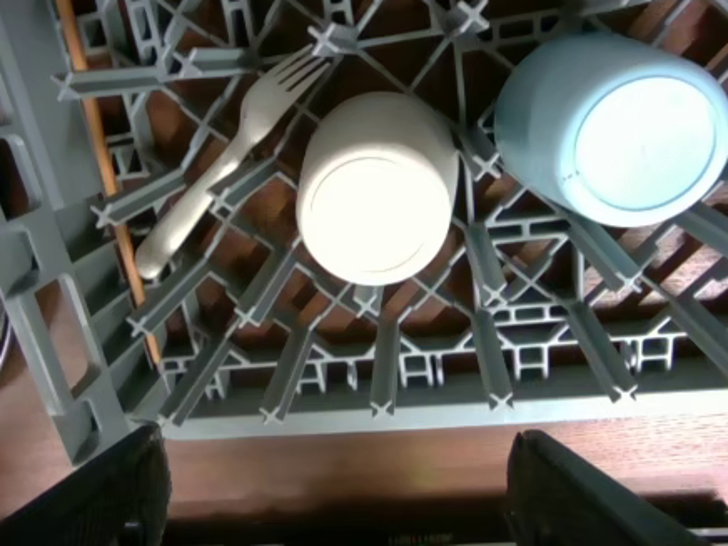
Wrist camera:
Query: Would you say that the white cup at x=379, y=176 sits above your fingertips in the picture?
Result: yes
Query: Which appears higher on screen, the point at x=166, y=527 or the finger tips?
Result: the finger tips
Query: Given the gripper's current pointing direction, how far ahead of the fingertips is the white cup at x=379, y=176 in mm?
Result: 117mm
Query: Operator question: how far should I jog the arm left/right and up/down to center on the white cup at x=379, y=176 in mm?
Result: right by 14mm / up by 17mm
